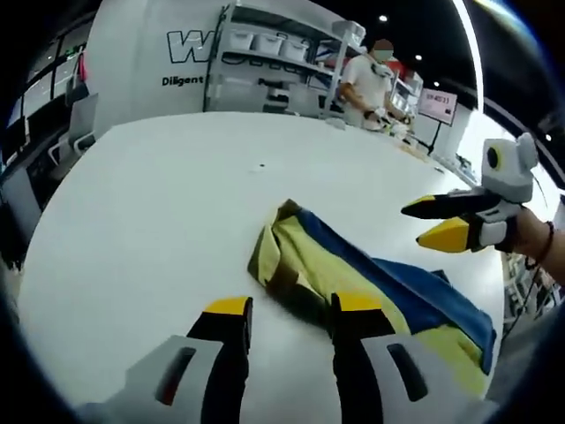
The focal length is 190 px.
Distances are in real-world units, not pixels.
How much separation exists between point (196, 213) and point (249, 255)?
0.09 meters

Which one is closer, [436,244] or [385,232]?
[436,244]

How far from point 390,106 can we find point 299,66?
1.36 m

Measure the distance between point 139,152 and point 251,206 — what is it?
32.7 cm

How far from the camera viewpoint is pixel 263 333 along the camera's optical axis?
0.410ft

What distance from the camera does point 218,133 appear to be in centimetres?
47.0

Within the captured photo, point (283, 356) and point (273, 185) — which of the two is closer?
point (283, 356)

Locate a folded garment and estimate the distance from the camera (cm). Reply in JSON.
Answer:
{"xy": [353, 269], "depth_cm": 17.4}

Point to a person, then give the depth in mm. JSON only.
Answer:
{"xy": [371, 74], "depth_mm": 1058}

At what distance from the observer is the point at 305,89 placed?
6.624ft

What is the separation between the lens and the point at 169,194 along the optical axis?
231mm

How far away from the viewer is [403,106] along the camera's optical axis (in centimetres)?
308.7

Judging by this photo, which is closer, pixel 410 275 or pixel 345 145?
pixel 410 275

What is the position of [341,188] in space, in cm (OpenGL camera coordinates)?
(10.3, 4.4, -34.5)

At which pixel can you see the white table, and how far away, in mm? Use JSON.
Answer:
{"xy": [177, 195], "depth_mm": 233}

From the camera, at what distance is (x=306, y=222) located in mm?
219

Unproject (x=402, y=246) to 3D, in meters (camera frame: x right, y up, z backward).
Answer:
(0.175, -0.053, -0.243)

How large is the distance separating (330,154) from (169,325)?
1.698 feet

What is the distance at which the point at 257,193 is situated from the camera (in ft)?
0.90

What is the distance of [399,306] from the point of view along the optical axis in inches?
5.35
